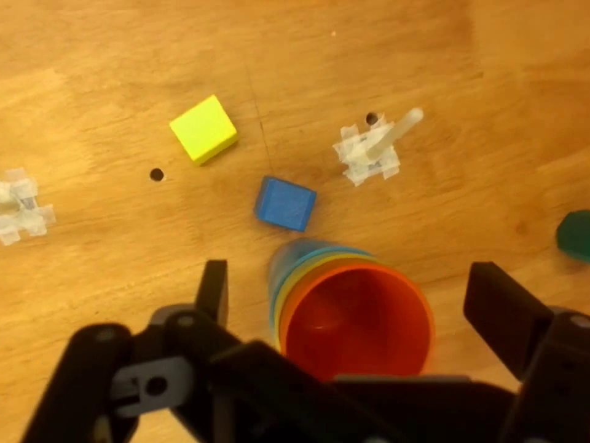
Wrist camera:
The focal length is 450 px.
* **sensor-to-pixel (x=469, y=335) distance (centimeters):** 38.4
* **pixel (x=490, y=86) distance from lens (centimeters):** 34.9
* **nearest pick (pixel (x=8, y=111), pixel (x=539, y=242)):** pixel (x=8, y=111)
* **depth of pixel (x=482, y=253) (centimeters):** 37.3
